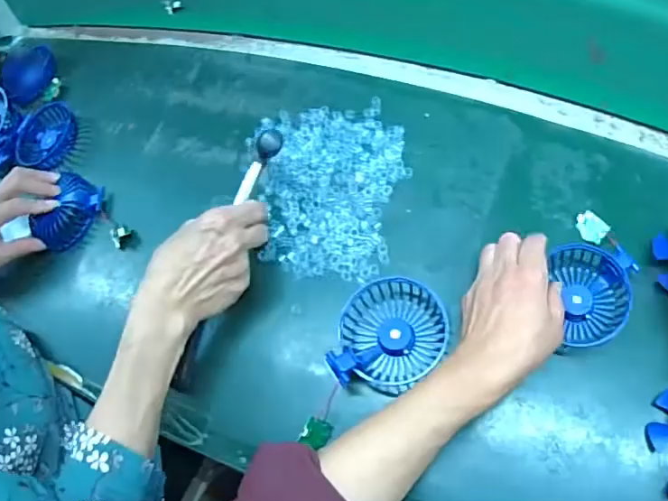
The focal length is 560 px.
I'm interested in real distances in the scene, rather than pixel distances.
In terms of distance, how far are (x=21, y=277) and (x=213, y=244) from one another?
29.9 centimetres

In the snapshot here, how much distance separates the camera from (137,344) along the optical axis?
418 millimetres

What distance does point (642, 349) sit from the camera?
1.398 feet

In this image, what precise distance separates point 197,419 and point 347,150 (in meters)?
0.292

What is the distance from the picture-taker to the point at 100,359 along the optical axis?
1.752 feet

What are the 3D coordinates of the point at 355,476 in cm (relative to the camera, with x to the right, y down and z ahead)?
(1.0, 15.9, 37.3)

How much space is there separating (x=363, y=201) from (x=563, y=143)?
0.207 metres

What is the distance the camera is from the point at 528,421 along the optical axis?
1.389 feet

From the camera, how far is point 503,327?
1.253ft

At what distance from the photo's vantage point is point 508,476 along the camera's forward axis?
0.411m

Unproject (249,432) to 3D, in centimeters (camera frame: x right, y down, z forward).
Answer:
(-8.0, 15.5, 46.7)

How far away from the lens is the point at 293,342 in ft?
1.610

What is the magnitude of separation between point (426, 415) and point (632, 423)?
18.9cm

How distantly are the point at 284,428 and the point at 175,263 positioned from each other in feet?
0.551

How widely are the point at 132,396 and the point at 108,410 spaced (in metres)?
0.025

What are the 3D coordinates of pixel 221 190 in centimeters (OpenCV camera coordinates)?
(-12.0, -6.3, 57.6)

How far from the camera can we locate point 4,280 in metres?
0.568

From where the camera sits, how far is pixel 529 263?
0.404 meters
